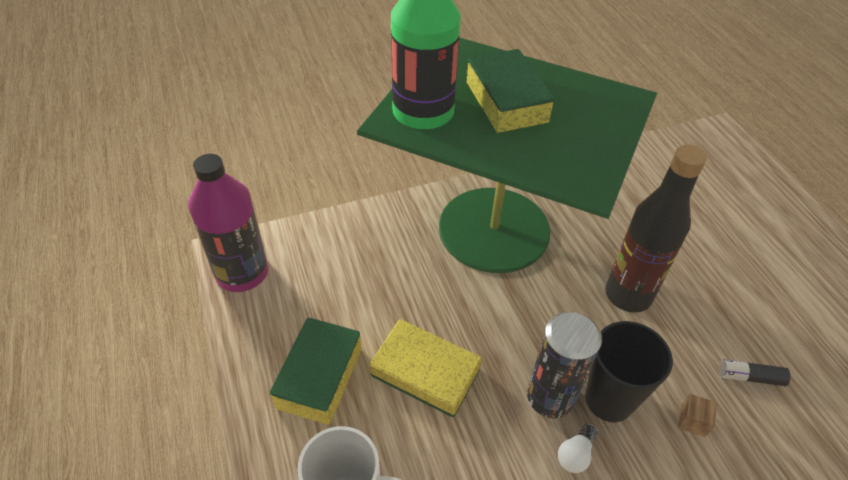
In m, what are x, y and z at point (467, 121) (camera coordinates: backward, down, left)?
(-0.707, -0.129, -0.047)

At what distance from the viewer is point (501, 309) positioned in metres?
0.791

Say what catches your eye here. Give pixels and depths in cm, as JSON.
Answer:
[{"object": "can", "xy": [563, 363], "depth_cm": 61.1}, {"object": "battery", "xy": [754, 372], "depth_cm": 72.0}]

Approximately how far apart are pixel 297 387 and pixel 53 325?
113.6cm

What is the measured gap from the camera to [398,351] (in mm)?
719

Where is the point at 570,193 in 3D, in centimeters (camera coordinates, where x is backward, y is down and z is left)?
(-63.9, -4.6, -14.4)

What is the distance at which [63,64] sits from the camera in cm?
220.3

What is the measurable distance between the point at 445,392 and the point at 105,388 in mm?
1053

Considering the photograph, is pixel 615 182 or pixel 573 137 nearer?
pixel 615 182

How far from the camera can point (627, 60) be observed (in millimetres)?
2291

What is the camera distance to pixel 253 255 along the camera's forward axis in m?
0.768

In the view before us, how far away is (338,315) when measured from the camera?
78.1 centimetres

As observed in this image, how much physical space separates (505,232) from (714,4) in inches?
85.98

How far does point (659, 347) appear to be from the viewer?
0.656m

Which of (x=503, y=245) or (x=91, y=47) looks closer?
(x=503, y=245)

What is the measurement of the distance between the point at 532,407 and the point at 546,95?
33.5cm

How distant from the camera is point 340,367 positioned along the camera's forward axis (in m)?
0.693

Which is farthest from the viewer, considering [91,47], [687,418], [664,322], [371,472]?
[91,47]
